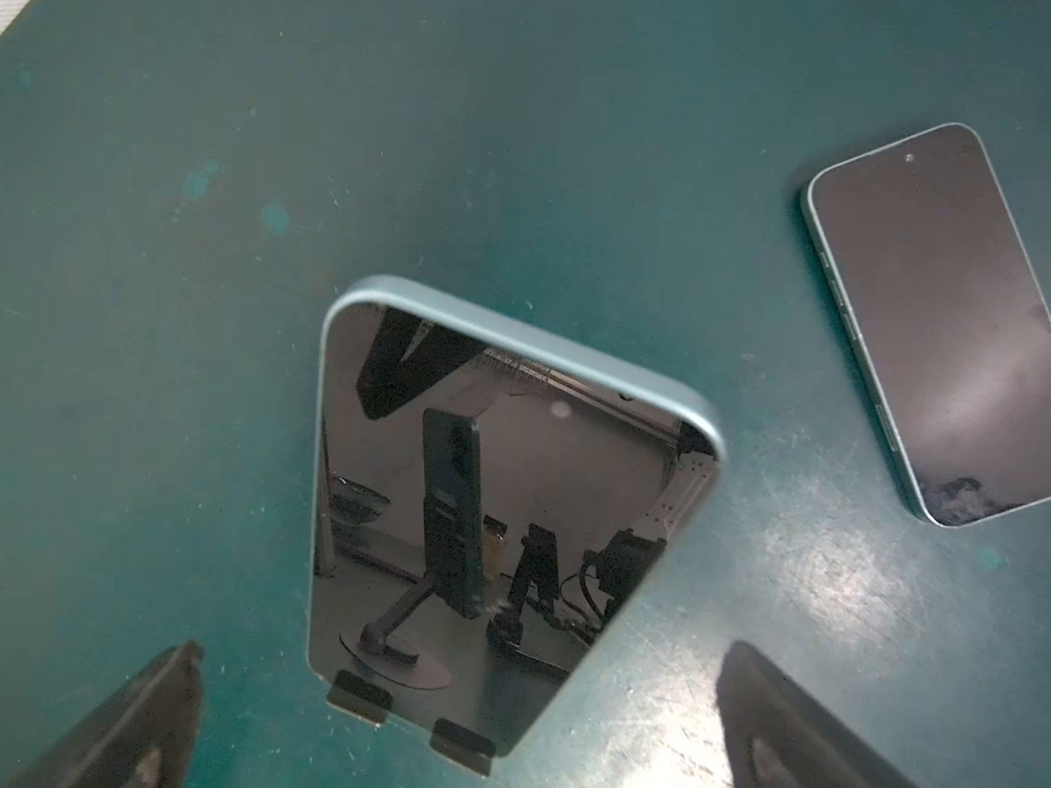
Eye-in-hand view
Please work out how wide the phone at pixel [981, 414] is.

7.8 cm

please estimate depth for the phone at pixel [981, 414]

21.7 cm

